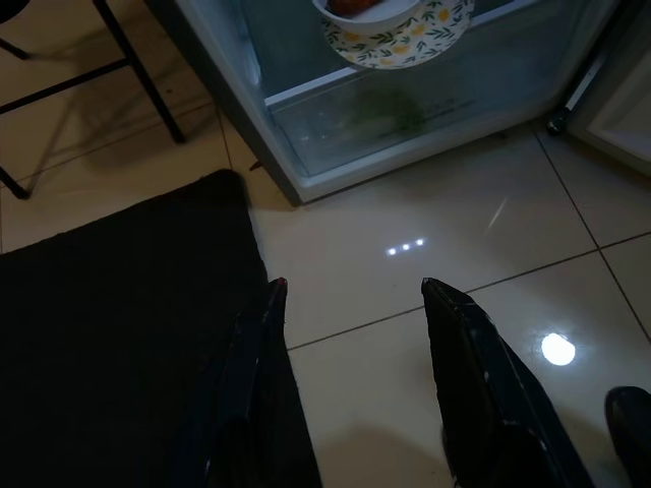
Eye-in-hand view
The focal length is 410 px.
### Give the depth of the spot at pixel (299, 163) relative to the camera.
The camera is 51.2 cm from the spot at pixel (299, 163).

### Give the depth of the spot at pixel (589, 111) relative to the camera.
The camera is 47.9 cm from the spot at pixel (589, 111).

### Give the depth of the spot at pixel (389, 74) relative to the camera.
The camera is 39.1 cm from the spot at pixel (389, 74).

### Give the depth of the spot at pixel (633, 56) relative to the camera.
The camera is 37.4 cm from the spot at pixel (633, 56).

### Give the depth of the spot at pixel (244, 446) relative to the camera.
The camera is 6.6 cm from the spot at pixel (244, 446).

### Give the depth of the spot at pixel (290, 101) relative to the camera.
The camera is 38.4 cm from the spot at pixel (290, 101).

